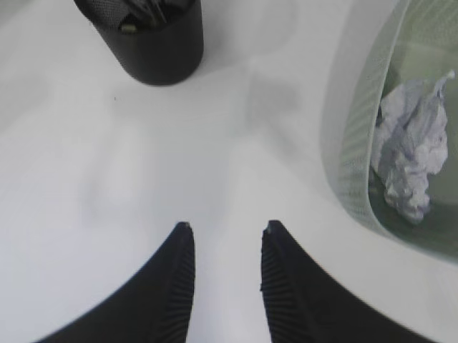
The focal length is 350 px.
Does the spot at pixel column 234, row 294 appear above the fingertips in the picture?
no
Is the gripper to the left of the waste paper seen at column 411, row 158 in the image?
yes
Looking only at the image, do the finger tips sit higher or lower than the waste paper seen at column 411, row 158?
lower
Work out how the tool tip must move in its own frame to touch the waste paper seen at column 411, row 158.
right 5.6 inches, down 1.5 inches, forward 5.5 inches
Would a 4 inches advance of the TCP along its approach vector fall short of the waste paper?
yes
